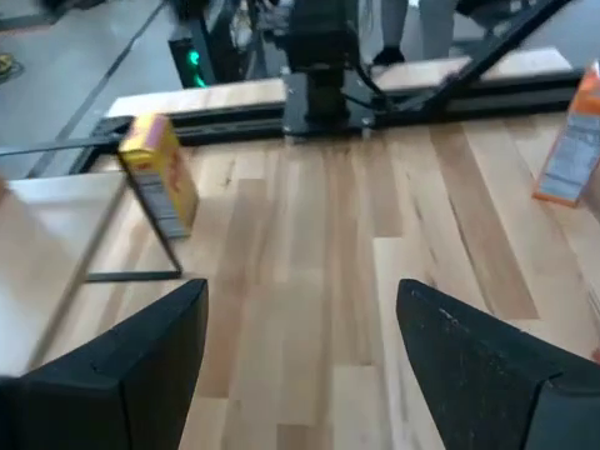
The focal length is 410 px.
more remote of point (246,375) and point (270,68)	Point (270,68).
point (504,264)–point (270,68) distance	2433 mm.
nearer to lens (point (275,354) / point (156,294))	Point (275,354).
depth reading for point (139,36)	3582 mm.
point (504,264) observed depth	402 mm.
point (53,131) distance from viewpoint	2551 mm.
